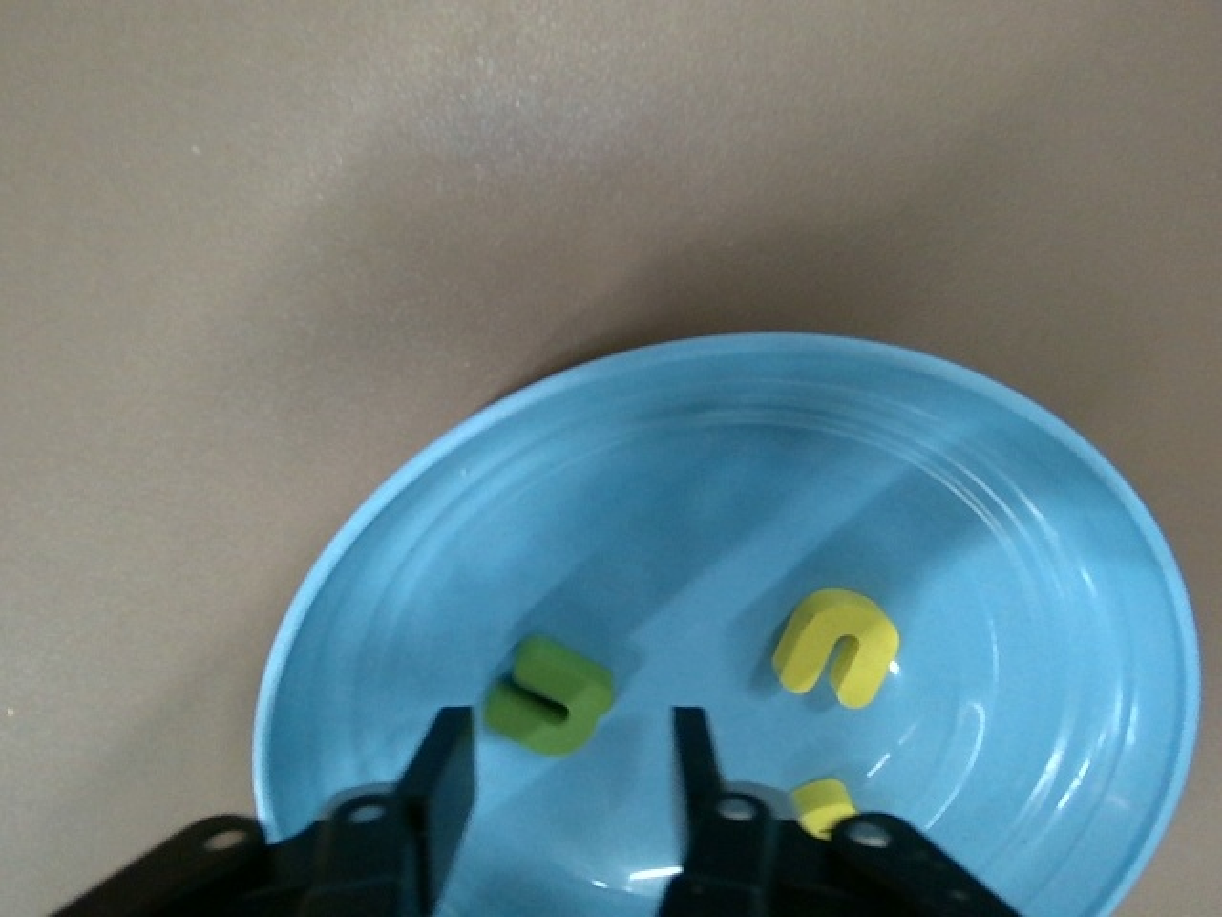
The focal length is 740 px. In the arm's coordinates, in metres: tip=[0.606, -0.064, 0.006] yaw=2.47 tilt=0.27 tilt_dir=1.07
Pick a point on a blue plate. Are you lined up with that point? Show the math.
Blue plate: at (476, 476)
Going straight down, the gripper lands at: (570, 746)
Gap right in the image ≈ -0.015 m
Gap up in the image ≈ 0.064 m
Image right, in the arm's axes = (cos(yaw), sin(yaw)) = (cos(2.47), sin(2.47)) = (-0.783, 0.622)
Image up, in the arm's axes = (-sin(yaw), cos(yaw)) = (-0.622, -0.783)
Move = gap right × image right + gap up × image up = -0.015 × (-0.783, 0.622) + 0.064 × (-0.622, -0.783) = (-0.028, -0.059) m
Target = tip + move = (0.606, -0.064) + (-0.028, -0.059) = (0.578, -0.123) m
Length of the move = √((-0.028)² + (-0.059)²) = 0.065 m
Lined up (within 0.02 m)? 0.065 ≥ 0.02, so no
